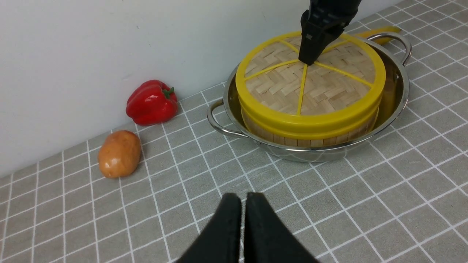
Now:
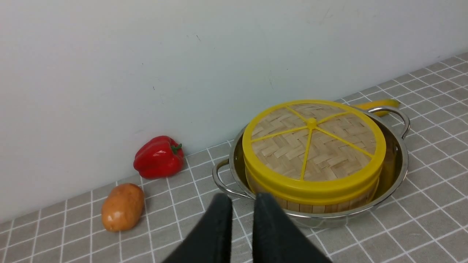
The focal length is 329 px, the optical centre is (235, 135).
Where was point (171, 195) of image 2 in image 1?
[168, 140]
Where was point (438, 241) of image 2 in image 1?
[438, 167]
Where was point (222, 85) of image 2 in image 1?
[211, 20]
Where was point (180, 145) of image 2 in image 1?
[172, 89]
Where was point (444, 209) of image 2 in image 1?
[444, 135]
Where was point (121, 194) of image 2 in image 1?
[116, 141]
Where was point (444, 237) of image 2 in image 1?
[444, 163]
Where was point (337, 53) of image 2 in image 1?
out of view
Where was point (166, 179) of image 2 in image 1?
[162, 125]
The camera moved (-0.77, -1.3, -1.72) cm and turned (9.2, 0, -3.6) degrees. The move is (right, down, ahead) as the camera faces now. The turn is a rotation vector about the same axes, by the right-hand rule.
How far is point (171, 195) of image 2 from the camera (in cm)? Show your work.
In image 1: (168, 140)
Lens distortion: small
With the camera's turn undone = (168, 140) rotated by (-9.2, 0, 3.6) degrees = (165, 189)
Disparity in x = 165 - 171 = -6 px, too small to triangulate
Estimated depth ≈ 60.0 cm
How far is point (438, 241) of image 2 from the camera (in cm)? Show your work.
In image 1: (438, 167)
Lens distortion: small
With the camera's turn undone = (438, 167) rotated by (-9.2, 0, 3.6) degrees = (440, 235)
Disparity in y = 235 - 241 = -6 px, too small to triangulate
Estimated depth ≈ 45.6 cm
